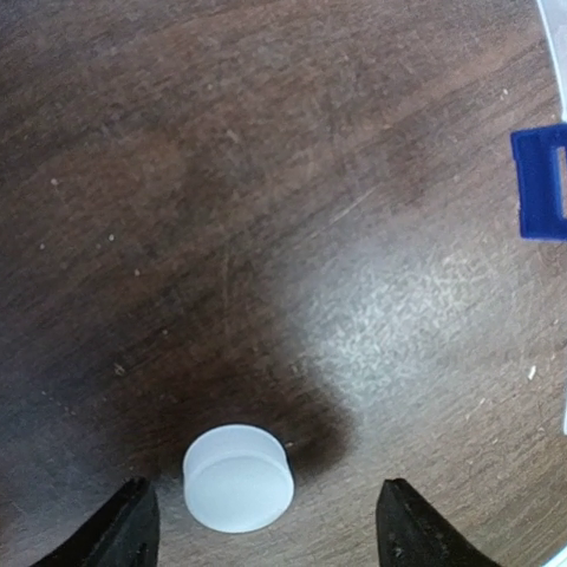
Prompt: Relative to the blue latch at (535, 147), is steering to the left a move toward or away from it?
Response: away from

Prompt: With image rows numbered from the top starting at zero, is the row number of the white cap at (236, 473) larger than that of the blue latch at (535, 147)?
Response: yes

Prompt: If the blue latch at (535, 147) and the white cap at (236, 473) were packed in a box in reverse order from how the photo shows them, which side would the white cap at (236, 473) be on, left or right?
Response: right

